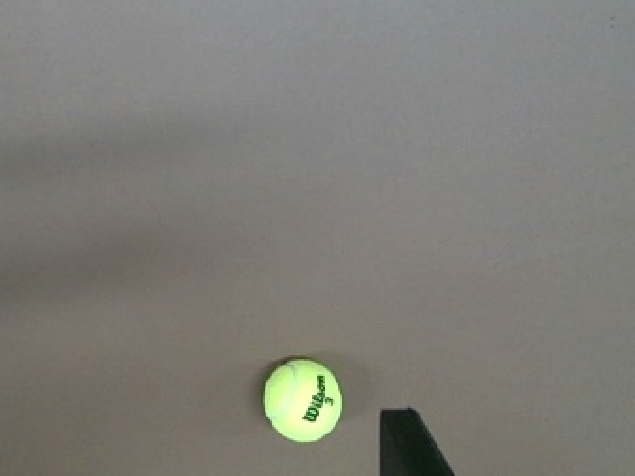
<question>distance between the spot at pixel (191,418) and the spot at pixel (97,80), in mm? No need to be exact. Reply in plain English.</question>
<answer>Straight-line distance, the spot at pixel (191,418) to the spot at pixel (97,80): 327 mm.</answer>
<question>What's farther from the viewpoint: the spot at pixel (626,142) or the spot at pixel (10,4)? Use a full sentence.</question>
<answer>Of the spot at pixel (626,142) and the spot at pixel (10,4), the camera is farther from the spot at pixel (626,142).</answer>
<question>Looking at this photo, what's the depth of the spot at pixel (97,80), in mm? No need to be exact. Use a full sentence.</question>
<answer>From the lens, the spot at pixel (97,80) is about 591 mm away.</answer>
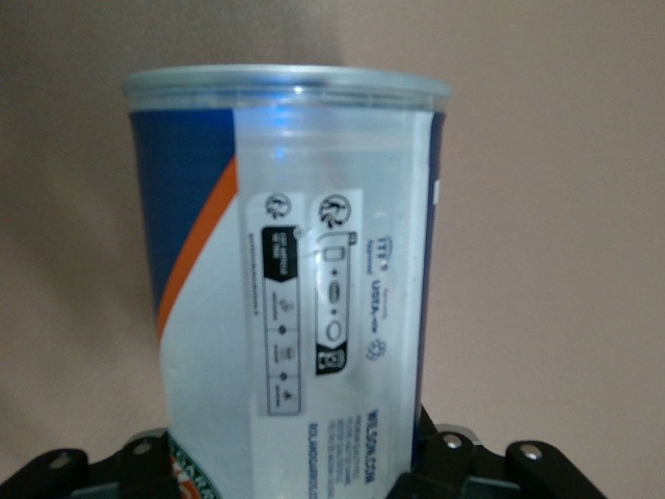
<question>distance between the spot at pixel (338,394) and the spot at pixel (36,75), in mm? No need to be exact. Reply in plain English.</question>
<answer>Straight-line distance, the spot at pixel (338,394) to the spot at pixel (36,75): 156 mm.</answer>
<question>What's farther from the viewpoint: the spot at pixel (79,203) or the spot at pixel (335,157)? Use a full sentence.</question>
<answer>Of the spot at pixel (79,203) and the spot at pixel (335,157), the camera is farther from the spot at pixel (79,203).</answer>
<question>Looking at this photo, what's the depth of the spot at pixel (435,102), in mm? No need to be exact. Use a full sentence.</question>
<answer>From the lens, the spot at pixel (435,102) is about 104 mm away.</answer>
